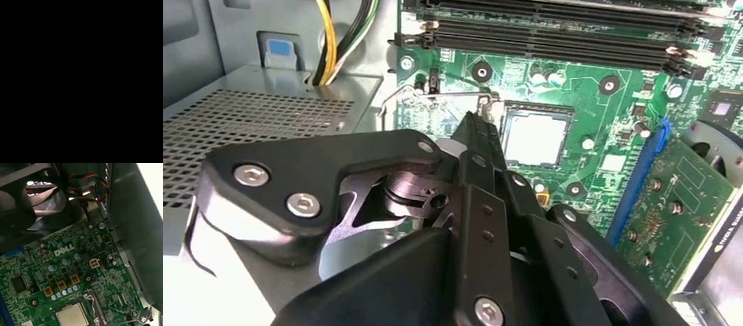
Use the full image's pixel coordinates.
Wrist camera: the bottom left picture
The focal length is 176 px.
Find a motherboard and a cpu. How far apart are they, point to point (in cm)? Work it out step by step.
Motherboard: at (33, 292), depth ≈ 22.0 cm
Cpu: at (72, 318), depth ≈ 21.7 cm
Difference across the image ≈ 5.9 cm
Depth difference = 22.0 - 21.7 = 0.3 cm
Total distance = √(difference across the image² + depth difference²) = √(5.9² + 0.3²) = 5.9 cm
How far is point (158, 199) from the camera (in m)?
0.087
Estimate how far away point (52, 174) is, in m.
0.090
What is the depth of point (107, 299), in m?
0.226
